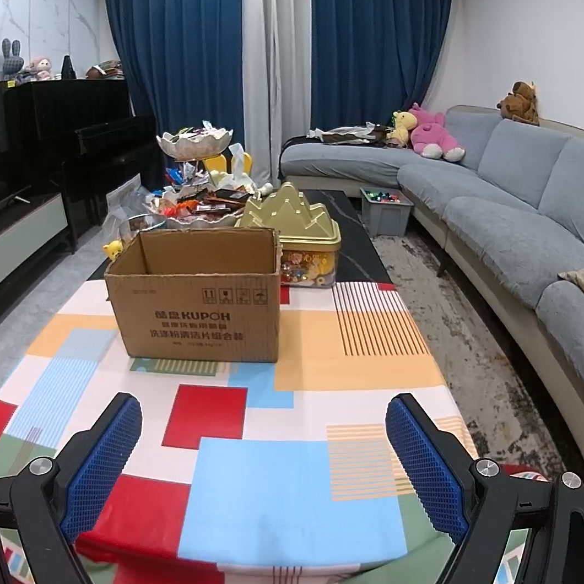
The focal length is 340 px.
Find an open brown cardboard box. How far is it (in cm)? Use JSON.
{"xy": [199, 297], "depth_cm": 42.8}
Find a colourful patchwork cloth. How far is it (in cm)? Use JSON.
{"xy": [259, 460], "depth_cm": 35.7}
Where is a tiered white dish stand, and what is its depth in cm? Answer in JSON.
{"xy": [193, 143], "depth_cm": 73.2}
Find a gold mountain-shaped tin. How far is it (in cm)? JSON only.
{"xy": [292, 237], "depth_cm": 61.4}
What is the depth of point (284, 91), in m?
2.426
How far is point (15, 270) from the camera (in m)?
1.321
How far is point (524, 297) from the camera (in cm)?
77.8
